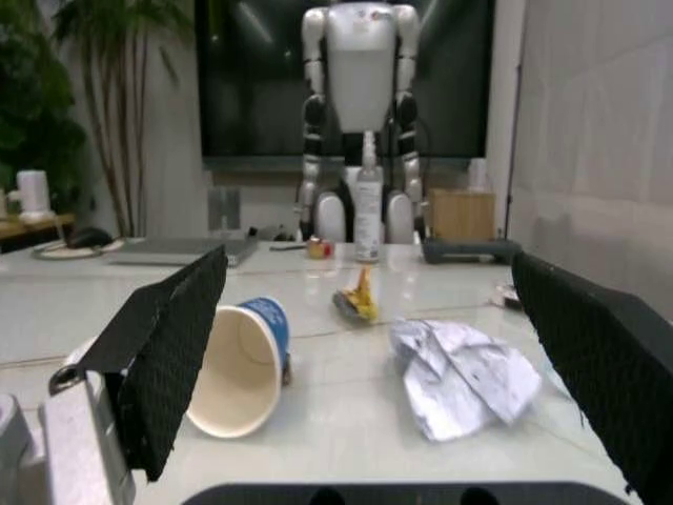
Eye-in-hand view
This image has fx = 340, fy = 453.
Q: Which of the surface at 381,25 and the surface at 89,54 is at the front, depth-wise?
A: The surface at 381,25.
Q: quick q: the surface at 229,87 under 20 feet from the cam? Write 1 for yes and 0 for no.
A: 1
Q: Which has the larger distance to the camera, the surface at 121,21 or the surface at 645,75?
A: The surface at 121,21.
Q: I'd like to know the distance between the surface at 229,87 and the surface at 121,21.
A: Around 2.3 feet.
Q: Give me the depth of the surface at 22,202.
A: Around 5.0 feet.
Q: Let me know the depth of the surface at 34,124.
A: Around 7.4 feet.
